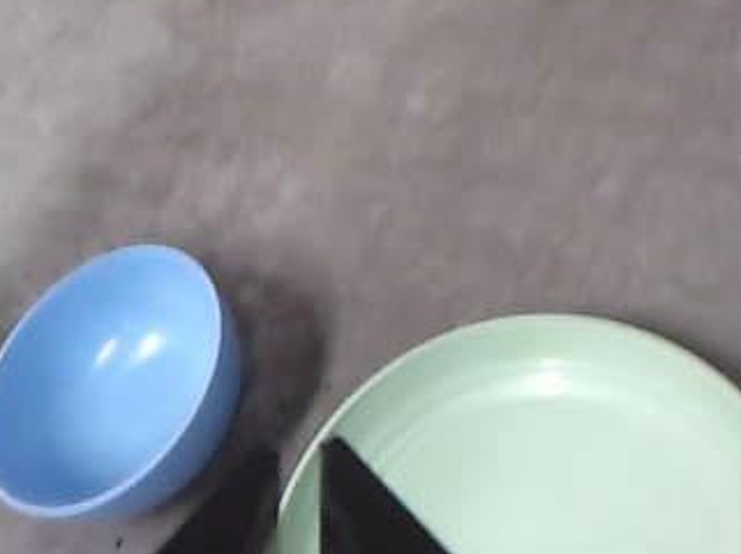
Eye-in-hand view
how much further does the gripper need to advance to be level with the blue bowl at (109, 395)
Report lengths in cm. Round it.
About 36 cm.
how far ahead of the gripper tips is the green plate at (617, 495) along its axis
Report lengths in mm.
About 217 mm, forward only.
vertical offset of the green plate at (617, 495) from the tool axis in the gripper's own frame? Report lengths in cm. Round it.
Shift 16 cm down.
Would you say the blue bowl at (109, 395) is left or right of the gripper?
Should be left.
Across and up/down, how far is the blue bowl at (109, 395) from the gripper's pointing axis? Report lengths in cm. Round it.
Go 10 cm left and 20 cm down.
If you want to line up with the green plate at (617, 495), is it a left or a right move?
It's right for the green plate at (617, 495).
